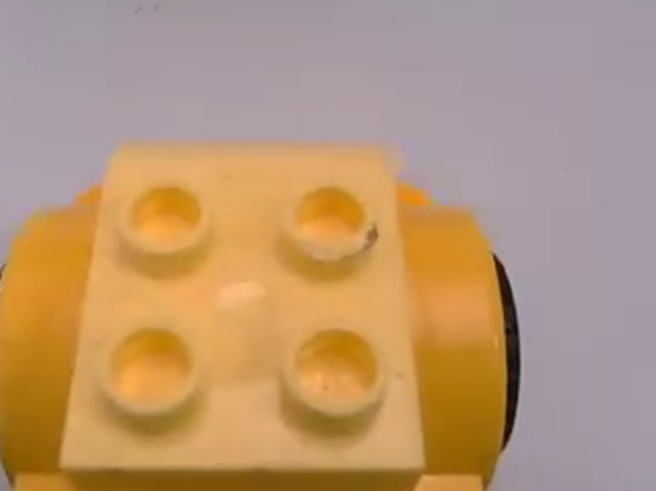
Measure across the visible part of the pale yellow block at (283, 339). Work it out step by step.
Actual span ≈ 3.1 cm
Edge pixels: (80, 339), (411, 339)
Apparent span = 411 − 80 = 331 px
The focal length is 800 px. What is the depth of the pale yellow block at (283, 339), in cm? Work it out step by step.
Depth = focal length × actual span ÷ apparent span = 800 × 3.1 ÷ 331 = 7.5 cm
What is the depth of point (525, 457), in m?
0.11
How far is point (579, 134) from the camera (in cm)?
14.4
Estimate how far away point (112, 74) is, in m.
0.15
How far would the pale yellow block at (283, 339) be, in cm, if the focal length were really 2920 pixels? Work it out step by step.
Depth = focal length × actual span ÷ apparent span = 2920 × 3.1 ÷ 331 = 27.3 cm
